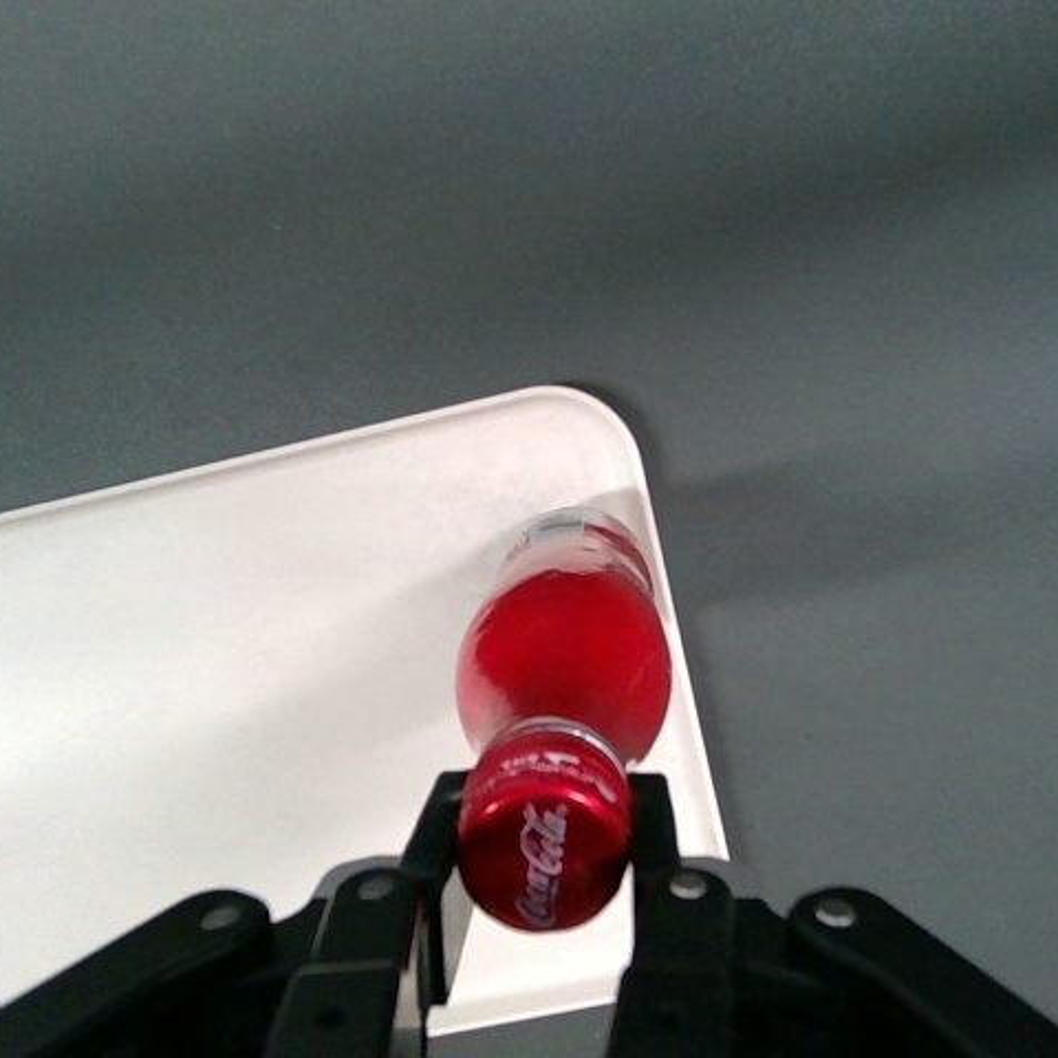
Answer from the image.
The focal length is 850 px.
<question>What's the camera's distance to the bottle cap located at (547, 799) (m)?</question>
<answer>The camera is 0.12 metres from the bottle cap located at (547, 799).</answer>
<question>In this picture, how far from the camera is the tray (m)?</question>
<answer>0.34 metres or so.</answer>
